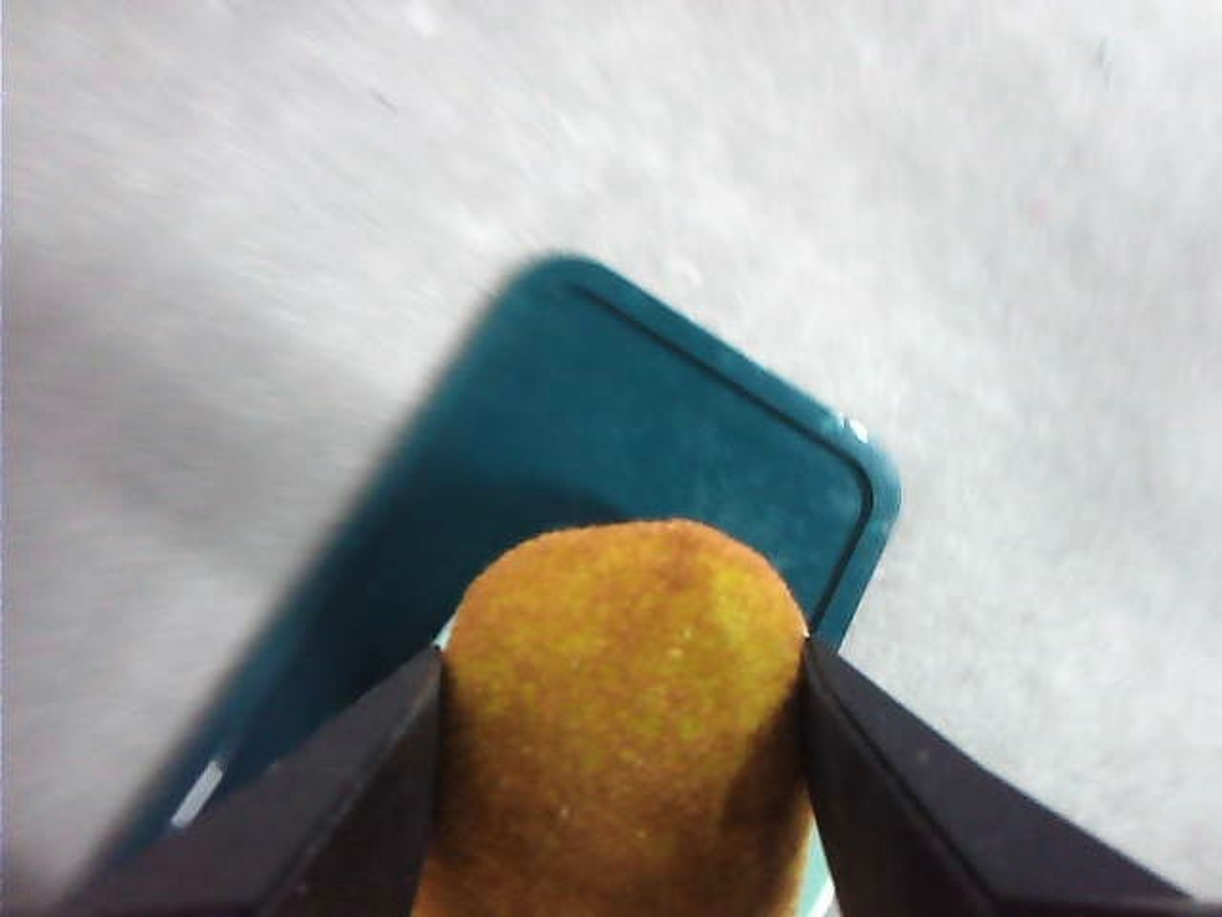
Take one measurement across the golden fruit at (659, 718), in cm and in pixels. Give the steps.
Physical size ~ 4.4 cm
Edges: (447, 718), (793, 718)
Size in pixels = 793 - 447 = 346 px
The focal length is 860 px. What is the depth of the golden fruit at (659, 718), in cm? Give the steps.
Distance from the camera = focal length * physical size / size in pixels = 860 * 4.4 / 346 = 10.9 cm
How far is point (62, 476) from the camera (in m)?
0.266
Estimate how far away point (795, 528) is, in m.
0.313
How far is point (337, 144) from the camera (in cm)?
31.2
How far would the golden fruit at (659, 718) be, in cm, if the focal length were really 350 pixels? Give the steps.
Distance from the camera = focal length * physical size / size in pixels = 350 * 4.4 / 346 = 4.5 cm
